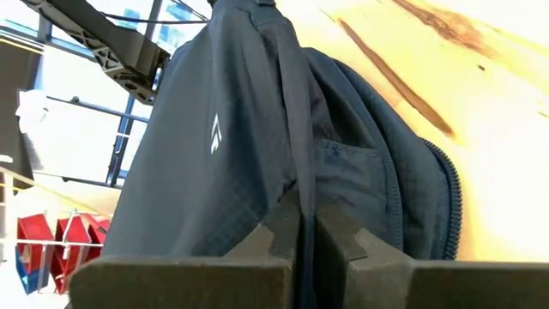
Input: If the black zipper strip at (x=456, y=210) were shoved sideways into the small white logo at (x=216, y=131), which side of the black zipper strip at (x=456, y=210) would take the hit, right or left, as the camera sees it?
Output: left
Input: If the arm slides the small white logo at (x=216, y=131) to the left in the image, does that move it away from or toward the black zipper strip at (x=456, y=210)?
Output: away from
